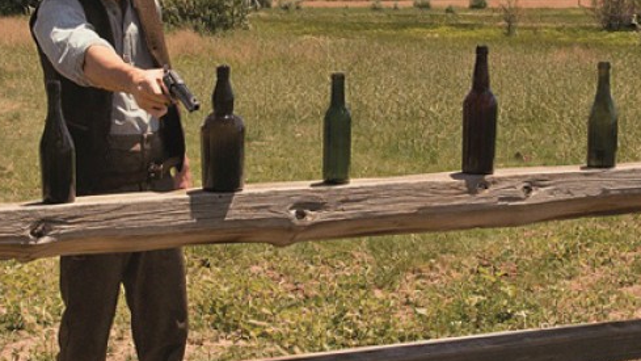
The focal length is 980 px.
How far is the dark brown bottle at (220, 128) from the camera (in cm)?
243.6
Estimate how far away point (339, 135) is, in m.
2.59
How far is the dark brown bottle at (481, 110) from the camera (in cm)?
265.2
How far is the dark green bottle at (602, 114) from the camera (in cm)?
283.9
